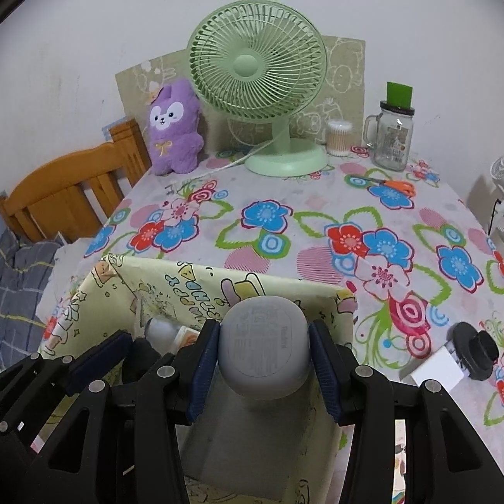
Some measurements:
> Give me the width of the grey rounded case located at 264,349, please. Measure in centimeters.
I'd estimate 4.2 centimeters.
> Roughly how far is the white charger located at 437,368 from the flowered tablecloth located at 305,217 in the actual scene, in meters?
Looks like 0.254 meters.
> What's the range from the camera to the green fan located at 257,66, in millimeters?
Roughly 239 millimeters.
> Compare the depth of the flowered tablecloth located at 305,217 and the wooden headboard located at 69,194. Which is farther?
That's the wooden headboard.
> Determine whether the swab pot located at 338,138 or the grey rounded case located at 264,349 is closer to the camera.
The grey rounded case sits closer.
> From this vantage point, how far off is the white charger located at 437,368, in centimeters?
Maybe 14.8 centimeters.
